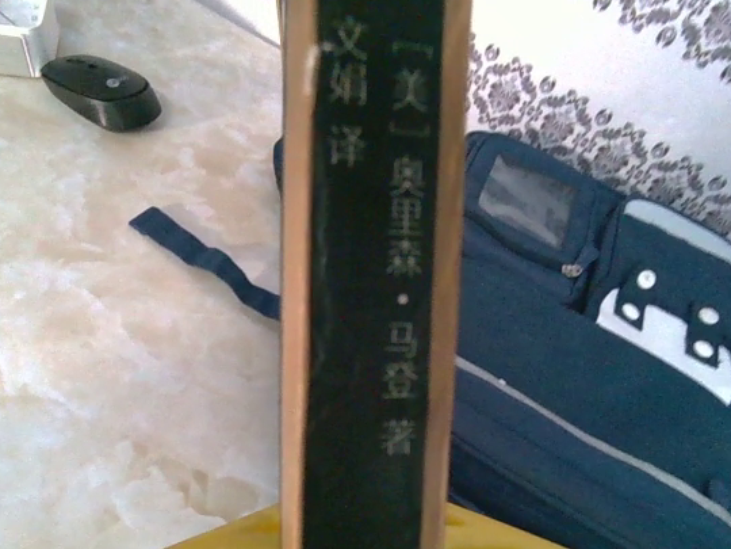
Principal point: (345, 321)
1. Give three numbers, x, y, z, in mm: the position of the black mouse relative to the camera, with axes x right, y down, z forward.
(-189, -179, 412)
